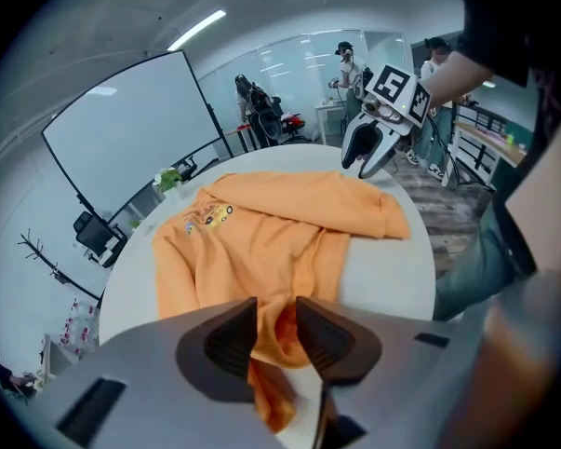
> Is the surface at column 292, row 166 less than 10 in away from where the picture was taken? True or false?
False.
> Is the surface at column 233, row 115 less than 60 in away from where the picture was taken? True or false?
False.
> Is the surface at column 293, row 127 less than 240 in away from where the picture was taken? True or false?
True.
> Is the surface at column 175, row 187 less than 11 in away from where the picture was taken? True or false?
False.
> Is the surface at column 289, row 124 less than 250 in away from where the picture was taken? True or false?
True.
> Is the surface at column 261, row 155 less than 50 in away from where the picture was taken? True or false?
True.
